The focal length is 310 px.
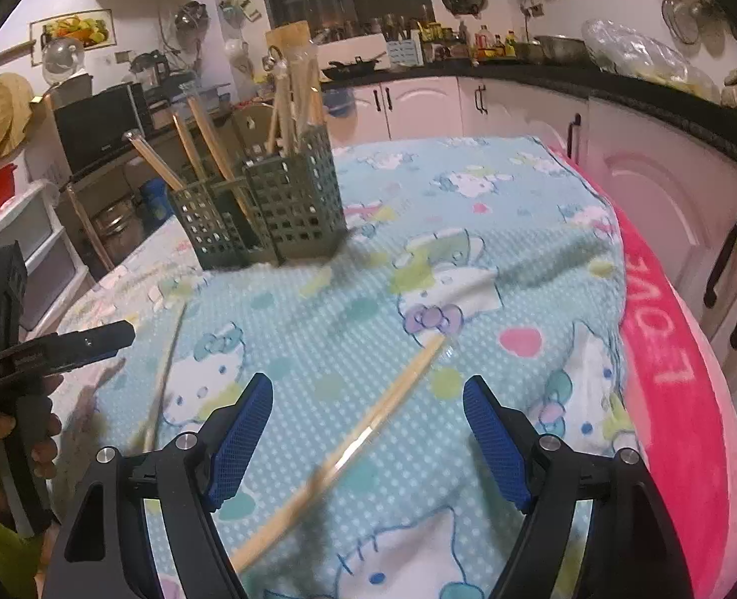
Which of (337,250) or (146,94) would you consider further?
(146,94)

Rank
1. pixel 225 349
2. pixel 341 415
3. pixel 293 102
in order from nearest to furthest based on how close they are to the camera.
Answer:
pixel 341 415 → pixel 293 102 → pixel 225 349

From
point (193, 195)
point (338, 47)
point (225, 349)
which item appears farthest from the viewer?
point (338, 47)

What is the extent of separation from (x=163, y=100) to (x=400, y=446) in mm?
1525

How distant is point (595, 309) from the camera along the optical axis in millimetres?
182

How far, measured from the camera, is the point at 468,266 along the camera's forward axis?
9.65 inches

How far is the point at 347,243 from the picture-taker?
0.293 metres

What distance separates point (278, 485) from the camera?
14.1 centimetres

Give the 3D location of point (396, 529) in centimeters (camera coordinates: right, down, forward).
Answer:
(1.3, 10.6, 11.3)

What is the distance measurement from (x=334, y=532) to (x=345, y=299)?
168 millimetres

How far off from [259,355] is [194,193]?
0.622 feet

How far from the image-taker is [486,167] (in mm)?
424

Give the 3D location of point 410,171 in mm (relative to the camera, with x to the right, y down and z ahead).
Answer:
(65, -199, 447)

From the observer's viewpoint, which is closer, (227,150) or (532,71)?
(227,150)

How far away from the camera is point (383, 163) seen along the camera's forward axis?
50.1 cm

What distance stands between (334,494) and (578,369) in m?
0.156

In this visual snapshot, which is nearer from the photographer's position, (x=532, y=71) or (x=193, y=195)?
(x=193, y=195)

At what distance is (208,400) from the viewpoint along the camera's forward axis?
191 millimetres

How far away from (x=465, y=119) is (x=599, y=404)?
162.9 centimetres

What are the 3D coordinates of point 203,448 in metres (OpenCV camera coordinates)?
(-0.045, 0.040, 0.068)

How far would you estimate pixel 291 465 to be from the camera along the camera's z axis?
150mm

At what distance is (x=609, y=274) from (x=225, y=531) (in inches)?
12.95

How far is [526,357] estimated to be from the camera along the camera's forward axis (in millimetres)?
167
